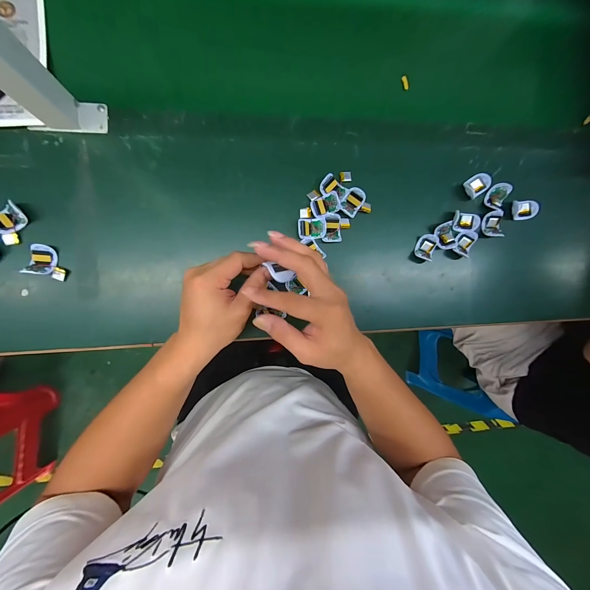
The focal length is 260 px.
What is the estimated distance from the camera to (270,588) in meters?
0.15

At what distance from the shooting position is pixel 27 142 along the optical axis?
34.3cm

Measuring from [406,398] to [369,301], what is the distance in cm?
15.2

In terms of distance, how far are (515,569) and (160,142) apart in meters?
0.58

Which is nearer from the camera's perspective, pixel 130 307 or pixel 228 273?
pixel 228 273

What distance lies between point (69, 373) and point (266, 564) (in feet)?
4.02

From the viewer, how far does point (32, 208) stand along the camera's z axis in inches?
13.85

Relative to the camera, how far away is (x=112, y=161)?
358 millimetres

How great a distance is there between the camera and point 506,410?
2.299 ft

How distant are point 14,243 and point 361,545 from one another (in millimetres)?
519

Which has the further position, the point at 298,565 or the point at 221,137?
the point at 221,137

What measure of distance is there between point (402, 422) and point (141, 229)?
442 millimetres

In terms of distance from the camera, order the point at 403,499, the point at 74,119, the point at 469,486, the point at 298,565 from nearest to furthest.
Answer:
the point at 298,565, the point at 403,499, the point at 469,486, the point at 74,119

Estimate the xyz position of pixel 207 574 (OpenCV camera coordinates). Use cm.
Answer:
(-5.5, 17.5, 16.2)

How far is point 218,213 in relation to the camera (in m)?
0.39

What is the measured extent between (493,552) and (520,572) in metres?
0.02

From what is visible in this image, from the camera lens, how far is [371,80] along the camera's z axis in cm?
42.6

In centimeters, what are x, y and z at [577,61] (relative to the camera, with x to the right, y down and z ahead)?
(51.6, -42.6, 47.1)

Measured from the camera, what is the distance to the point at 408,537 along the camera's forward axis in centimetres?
19.5

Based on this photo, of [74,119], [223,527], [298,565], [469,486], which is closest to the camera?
[298,565]

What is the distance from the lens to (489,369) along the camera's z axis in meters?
0.70

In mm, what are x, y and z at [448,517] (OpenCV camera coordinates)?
(143, 208, 241)

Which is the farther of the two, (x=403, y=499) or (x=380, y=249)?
(x=380, y=249)
